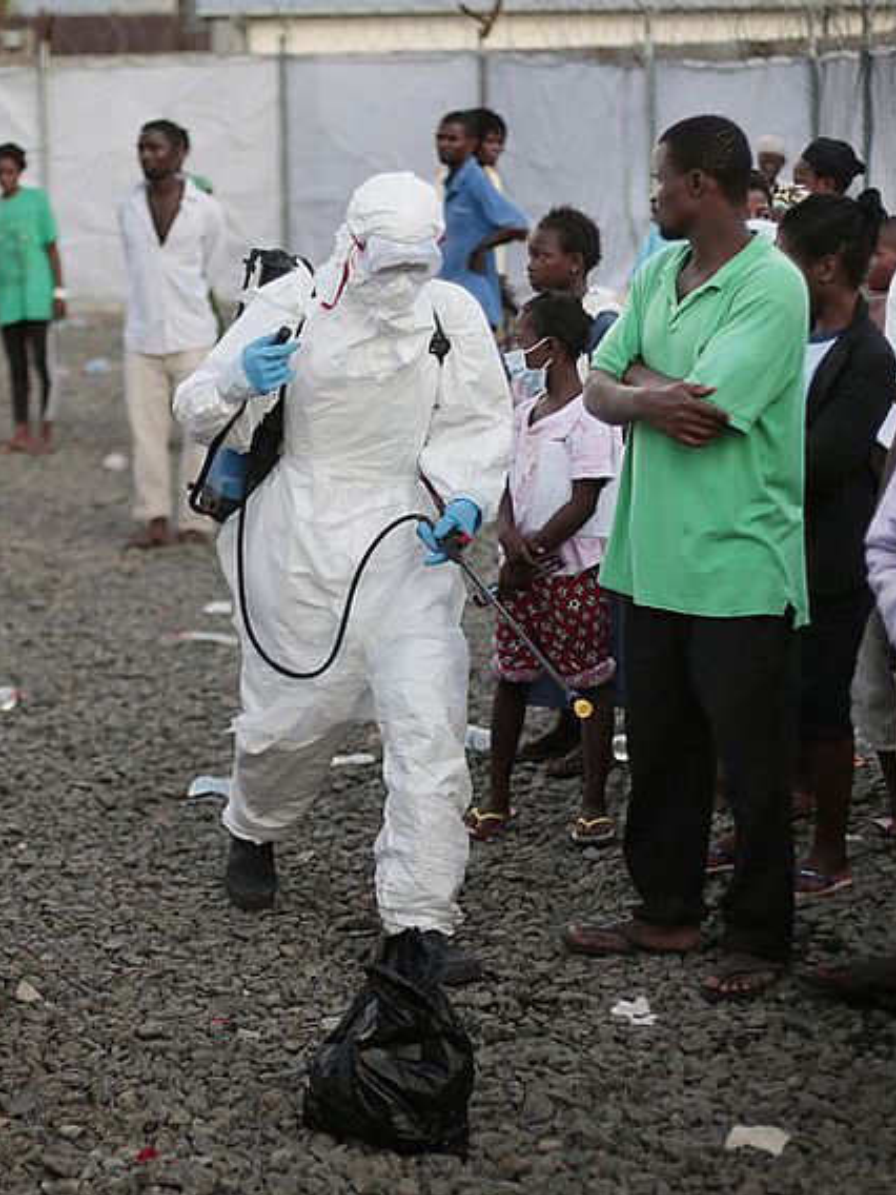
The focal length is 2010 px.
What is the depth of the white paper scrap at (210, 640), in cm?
900.8
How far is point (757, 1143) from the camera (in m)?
4.20
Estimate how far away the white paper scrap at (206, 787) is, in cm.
676.6
